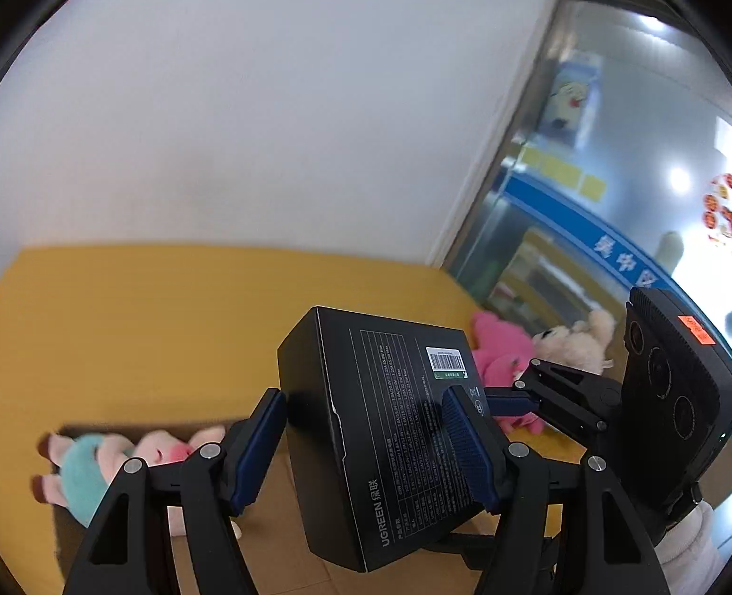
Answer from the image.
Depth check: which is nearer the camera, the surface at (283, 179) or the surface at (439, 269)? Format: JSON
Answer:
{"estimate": "surface at (283, 179)"}
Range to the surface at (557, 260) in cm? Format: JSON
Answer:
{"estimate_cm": 73.1}
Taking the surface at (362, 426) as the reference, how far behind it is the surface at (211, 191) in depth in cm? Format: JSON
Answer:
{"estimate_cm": 47.9}
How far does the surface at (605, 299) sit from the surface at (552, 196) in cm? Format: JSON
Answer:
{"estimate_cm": 34.6}
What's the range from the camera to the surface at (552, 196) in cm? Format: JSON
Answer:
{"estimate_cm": 72.3}
